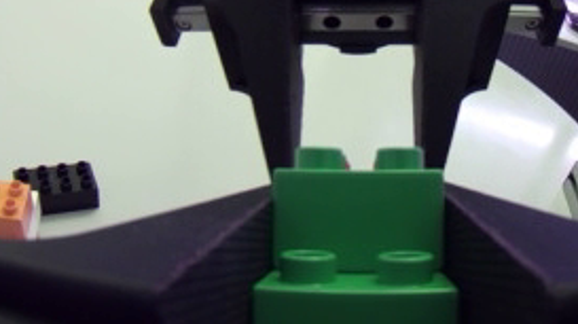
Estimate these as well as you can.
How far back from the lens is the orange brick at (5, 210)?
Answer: 23.8 centimetres
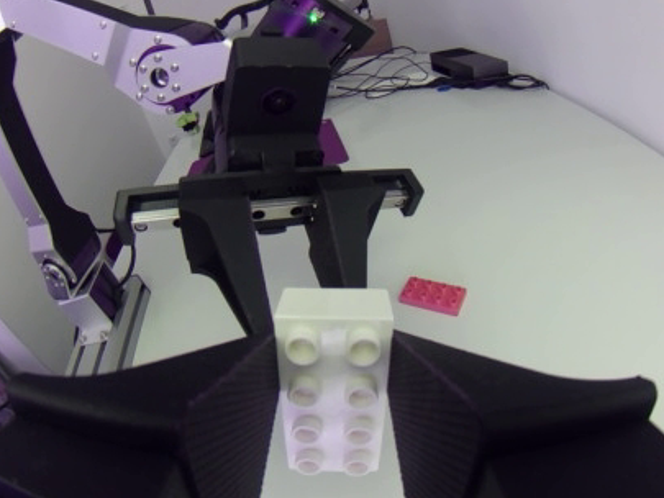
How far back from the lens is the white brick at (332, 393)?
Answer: 10.4 centimetres
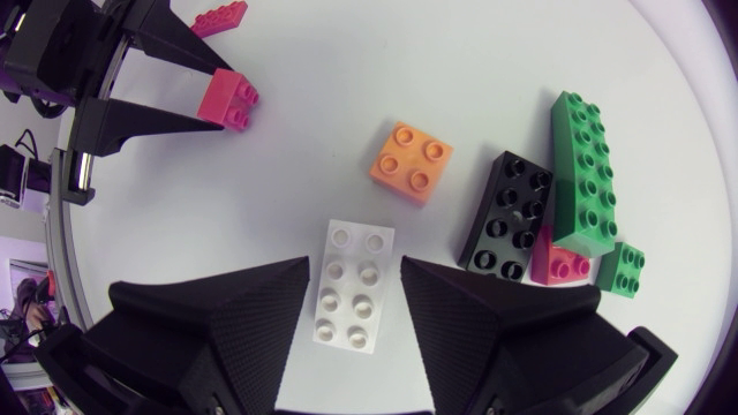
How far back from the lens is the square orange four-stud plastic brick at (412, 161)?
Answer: 12.2 centimetres
